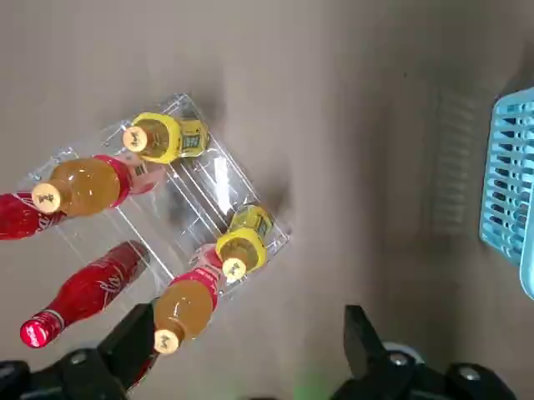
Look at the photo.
Along the tool axis, the cola seen at [88, 292] sits beyond the tool tip by 0.172 m.
Measured against the claw, the cola seen at [88, 292] lies left.
